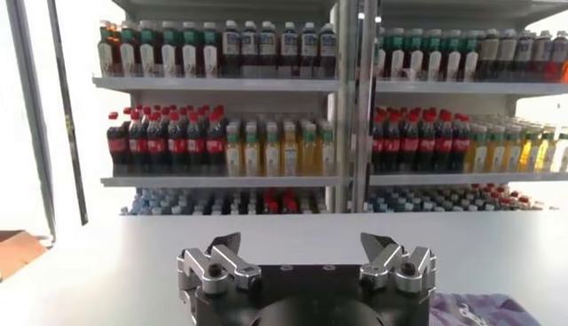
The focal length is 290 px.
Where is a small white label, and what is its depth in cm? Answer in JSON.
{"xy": [190, 59], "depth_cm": 104.3}
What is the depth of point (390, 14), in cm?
131.1
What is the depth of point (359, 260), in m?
0.435
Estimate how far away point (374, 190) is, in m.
1.389
